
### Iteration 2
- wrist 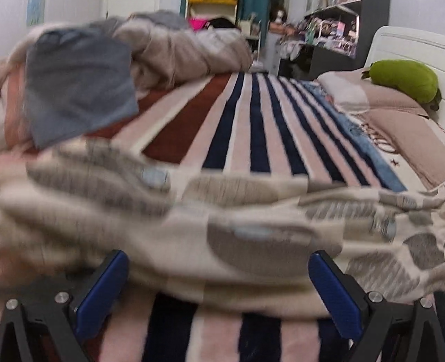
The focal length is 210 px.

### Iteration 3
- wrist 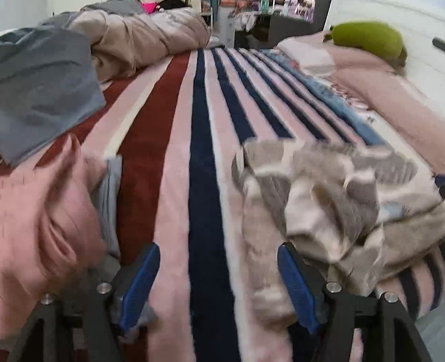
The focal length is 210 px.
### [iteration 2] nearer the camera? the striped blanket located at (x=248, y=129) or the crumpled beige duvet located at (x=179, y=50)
the striped blanket

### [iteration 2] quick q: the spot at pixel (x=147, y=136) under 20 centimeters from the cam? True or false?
false

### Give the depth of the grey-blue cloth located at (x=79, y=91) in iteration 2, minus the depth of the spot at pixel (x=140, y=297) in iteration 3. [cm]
26.9 centimeters

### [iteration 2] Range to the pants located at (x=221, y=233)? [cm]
13.4 centimeters

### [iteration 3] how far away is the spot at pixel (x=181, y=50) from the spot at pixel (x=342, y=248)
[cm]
104.4 centimeters

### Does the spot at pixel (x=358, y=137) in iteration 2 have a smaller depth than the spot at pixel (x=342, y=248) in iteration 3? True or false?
false

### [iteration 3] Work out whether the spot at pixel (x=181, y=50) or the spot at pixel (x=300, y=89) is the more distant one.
the spot at pixel (x=181, y=50)

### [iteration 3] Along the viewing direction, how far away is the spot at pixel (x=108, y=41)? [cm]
47.0 centimeters

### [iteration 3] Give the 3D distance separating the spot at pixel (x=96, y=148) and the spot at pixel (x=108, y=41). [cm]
44.5 centimeters

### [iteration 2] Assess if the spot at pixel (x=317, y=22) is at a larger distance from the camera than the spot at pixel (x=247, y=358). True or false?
true

